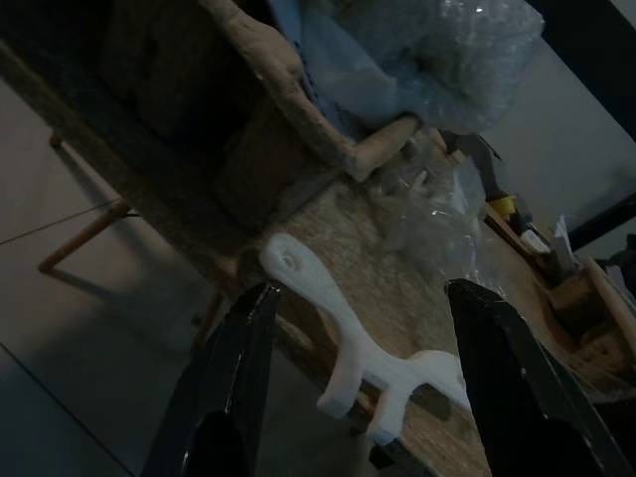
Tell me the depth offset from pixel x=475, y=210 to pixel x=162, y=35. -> Approx. -9 cm
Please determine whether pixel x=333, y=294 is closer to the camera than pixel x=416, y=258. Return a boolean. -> True
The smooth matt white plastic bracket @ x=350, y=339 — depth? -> Approx. 15 cm
